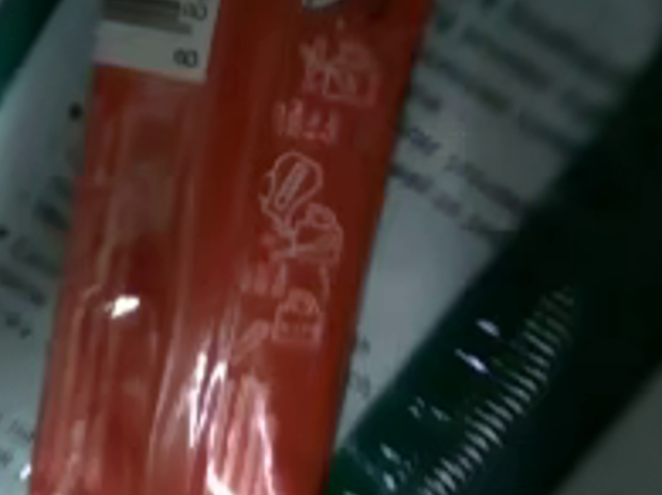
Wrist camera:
[request] Report the depth value at the point at (412, 364). I need it in inches.
[reply] about 4.6 in
[request] Depth of the point at (137, 181) from the viewer, in inches?
[reply] about 4.3 in
[request] Report the point-to-point distance between the point at (222, 198) and the point at (412, 364). I need it in inches.
[reply] about 1.0 in
[request] Less than 3 in between the lens and the point at (446, 45)? (Y/N)
[reply] N
[request] So how far away from us is the point at (497, 313) in this picture, in inches?
[reply] about 4.6 in
[request] How far away does the point at (398, 86) sit from the point where this was shot, in inches?
[reply] about 4.4 in
[request] Need depth of the point at (222, 198) from the camera. I need it in inches.
[reply] about 4.3 in
